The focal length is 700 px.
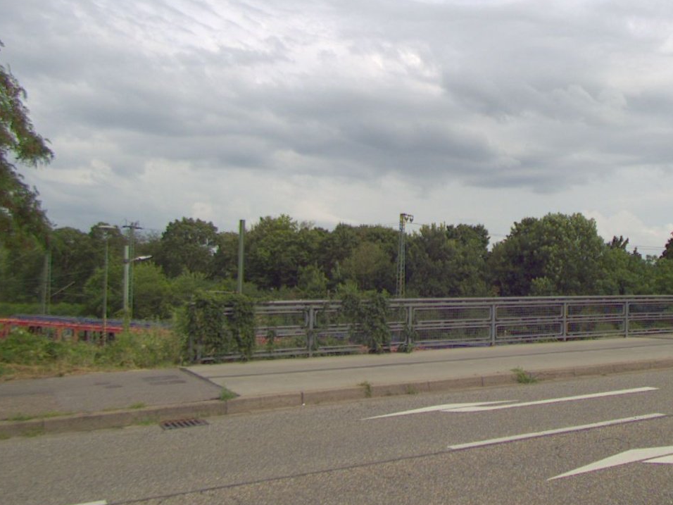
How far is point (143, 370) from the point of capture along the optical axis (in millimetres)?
11427

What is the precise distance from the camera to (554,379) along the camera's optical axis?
1096 cm

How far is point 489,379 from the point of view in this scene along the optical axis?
10681 millimetres

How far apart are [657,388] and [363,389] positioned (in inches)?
168

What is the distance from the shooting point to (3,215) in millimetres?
11854

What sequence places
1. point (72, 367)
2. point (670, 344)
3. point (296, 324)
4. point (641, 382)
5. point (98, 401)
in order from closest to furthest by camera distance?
point (98, 401) → point (641, 382) → point (72, 367) → point (296, 324) → point (670, 344)

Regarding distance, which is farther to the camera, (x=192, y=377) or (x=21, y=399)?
(x=192, y=377)

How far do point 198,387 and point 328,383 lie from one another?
175cm

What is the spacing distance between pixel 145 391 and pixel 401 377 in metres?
3.51

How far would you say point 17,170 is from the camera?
12.7 metres

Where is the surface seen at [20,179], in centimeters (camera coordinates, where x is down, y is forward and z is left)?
(-112, 1222, 505)

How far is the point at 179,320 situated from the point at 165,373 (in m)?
1.40

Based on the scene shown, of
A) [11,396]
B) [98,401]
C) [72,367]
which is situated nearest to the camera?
[98,401]

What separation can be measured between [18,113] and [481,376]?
25.1 feet

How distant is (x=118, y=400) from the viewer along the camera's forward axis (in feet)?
29.4

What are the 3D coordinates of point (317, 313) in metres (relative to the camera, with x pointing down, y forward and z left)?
(1.11, 13.36, 0.31)

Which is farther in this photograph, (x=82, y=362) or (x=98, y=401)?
(x=82, y=362)

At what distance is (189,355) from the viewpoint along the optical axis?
40.3 ft

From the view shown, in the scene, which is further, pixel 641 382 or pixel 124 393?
pixel 641 382

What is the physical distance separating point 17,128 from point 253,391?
5.01m

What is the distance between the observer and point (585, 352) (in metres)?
13.3

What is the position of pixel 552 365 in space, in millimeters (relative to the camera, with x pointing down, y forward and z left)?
(1849, 11462, -3687)

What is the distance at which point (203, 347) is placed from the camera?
40.1ft
